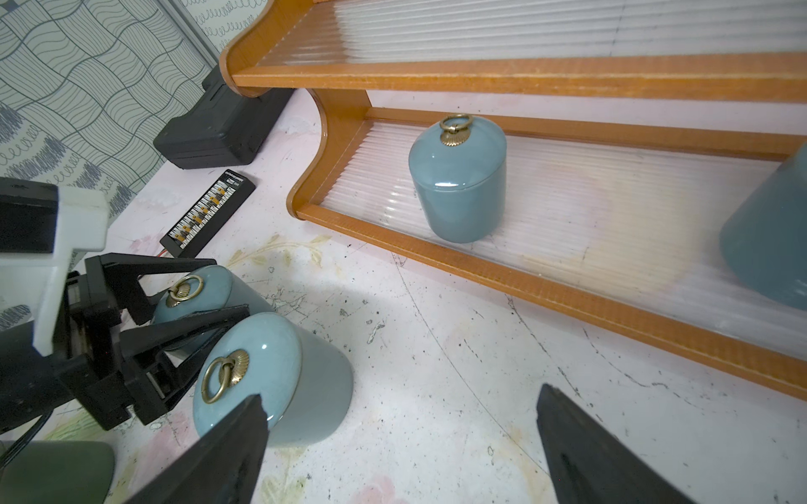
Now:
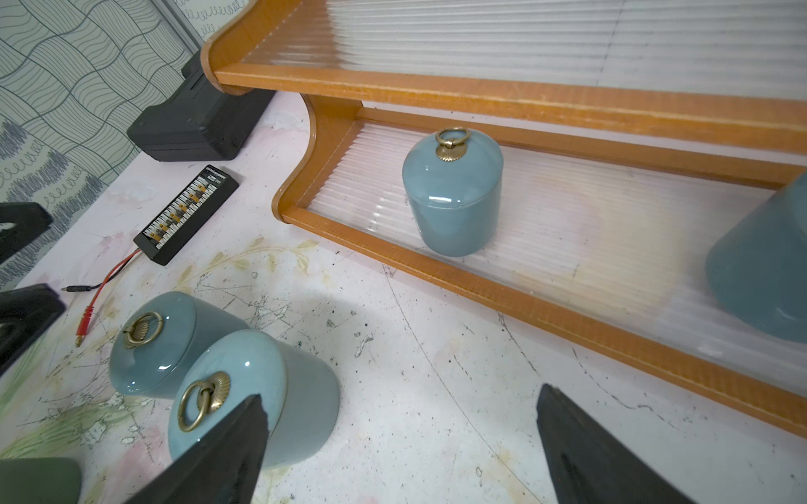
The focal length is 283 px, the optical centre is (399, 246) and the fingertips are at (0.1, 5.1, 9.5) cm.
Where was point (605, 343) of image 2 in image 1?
[617, 320]
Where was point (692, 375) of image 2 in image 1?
[708, 349]
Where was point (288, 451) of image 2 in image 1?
[304, 431]
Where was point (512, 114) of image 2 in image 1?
[508, 89]
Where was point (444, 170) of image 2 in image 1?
[448, 155]
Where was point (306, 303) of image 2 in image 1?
[320, 294]
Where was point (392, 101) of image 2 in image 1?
[395, 87]
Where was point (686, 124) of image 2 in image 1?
[676, 82]
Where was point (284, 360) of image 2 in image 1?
[300, 343]
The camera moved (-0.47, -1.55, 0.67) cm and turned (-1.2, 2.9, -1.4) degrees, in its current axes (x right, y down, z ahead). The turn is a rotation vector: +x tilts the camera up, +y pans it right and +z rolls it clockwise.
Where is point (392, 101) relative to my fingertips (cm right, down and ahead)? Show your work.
Match in image 1: (395, 87)
Lens distortion: small, but non-square pixels can throw off triangulation
Estimated depth ≈ 16.3 cm
Right of the camera ≈ -0.4 cm
Down from the camera ≈ -7.8 cm
Offset = (right, down, depth) − fingertips = (-0.4, -7.8, 16.3) − (0.1, 5.1, 9.5) = (-0.5, -12.9, 6.8) cm
If I closed now, would that point be between the fingertips? no
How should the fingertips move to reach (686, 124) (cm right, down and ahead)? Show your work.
Match in image 1: (676, 82)
Lens distortion: small, but non-square pixels can throw off triangulation
Estimated depth ≈ 10.5 cm
Right of the camera ≈ 10.7 cm
Down from the camera ≈ -4.2 cm
Offset = (right, down, depth) − fingertips = (10.7, -4.2, 10.5) − (0.1, 5.1, 9.5) = (10.6, -9.3, 1.0) cm
If I closed now, would that point be between the fingertips? no
